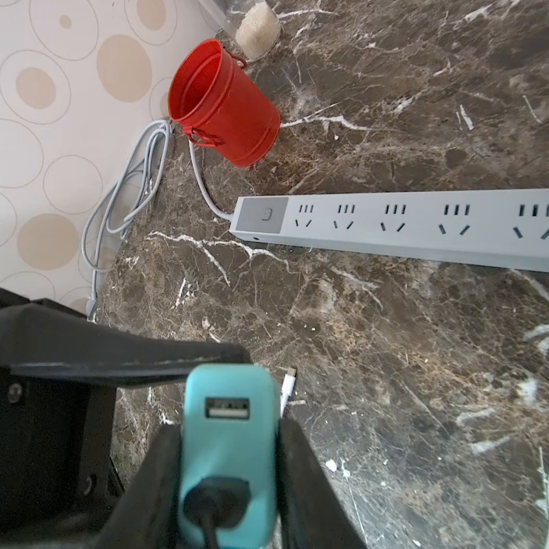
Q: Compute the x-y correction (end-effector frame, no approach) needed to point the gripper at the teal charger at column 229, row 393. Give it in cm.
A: 0.1 to the left, 1.5 up
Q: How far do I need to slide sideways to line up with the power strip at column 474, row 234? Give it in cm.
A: 16.6 to the right
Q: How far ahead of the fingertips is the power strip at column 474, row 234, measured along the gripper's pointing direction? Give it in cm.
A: 14.7
